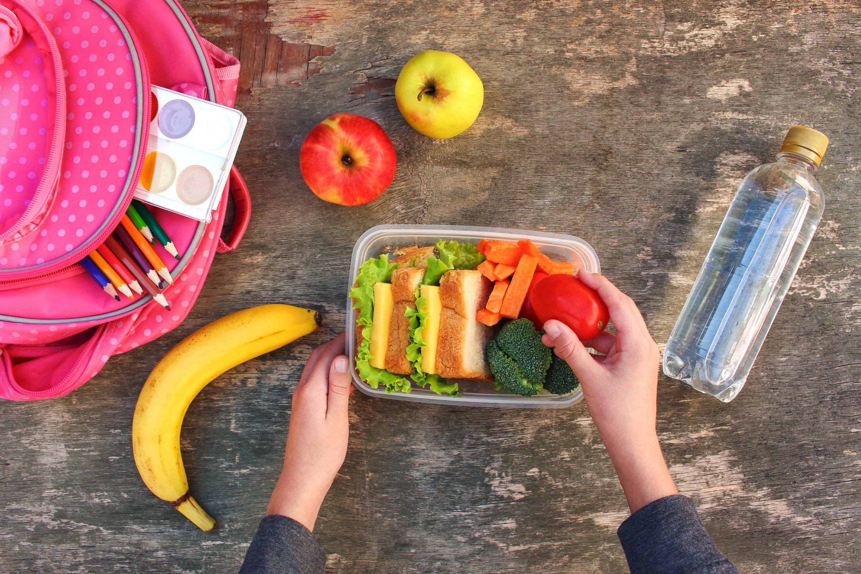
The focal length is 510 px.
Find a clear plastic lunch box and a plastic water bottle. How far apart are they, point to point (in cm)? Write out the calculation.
Clear plastic lunch box: pixel (473, 236), depth ~ 40.4 cm
Plastic water bottle: pixel (749, 270), depth ~ 41.9 cm
Difference across the image ~ 22.9 cm
Depth difference = 41.9 - 40.4 = 1.5 cm
Straight-line distance = sqrt(difference across the image**2 + depth difference**2) = sqrt(22.9**2 + 1.5**2) = 22.9 cm
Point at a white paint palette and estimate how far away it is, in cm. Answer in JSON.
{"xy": [188, 153], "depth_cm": 34.8}
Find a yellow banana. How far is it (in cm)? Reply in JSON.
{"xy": [190, 382], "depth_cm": 40.4}
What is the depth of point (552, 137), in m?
0.430
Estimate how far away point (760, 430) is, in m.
0.433
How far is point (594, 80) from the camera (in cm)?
43.0
